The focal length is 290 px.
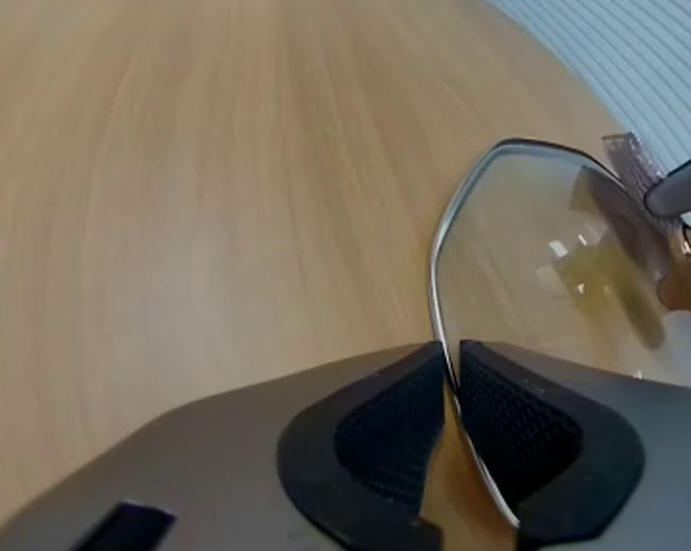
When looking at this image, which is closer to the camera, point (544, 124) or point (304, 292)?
point (304, 292)

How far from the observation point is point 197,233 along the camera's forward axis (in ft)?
0.423

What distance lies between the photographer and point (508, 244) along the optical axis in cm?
15.1

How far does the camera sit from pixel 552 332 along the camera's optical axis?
136 mm

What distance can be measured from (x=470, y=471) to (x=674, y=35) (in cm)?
59.3

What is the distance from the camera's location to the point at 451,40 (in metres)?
0.235

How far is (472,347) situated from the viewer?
10.1 centimetres

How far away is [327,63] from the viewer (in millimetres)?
179

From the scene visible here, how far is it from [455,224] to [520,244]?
0.151ft

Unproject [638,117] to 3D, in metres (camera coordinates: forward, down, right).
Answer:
(0.253, -0.236, 0.452)

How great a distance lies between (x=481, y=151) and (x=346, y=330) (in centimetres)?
15.3

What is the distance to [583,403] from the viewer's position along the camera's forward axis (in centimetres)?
5.9

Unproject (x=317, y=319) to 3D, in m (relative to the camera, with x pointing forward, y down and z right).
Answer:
(0.125, 0.018, -0.011)

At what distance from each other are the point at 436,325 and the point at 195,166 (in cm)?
13.7

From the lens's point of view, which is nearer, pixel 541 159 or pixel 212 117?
pixel 212 117

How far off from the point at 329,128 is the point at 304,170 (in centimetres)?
3.5

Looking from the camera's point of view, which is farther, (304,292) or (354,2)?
(354,2)

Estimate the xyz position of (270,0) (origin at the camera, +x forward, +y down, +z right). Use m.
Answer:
(0.198, -0.236, -0.090)

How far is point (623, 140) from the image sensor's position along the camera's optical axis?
12.8cm

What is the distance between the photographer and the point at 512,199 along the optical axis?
16.4cm

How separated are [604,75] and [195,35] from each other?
23.72 inches
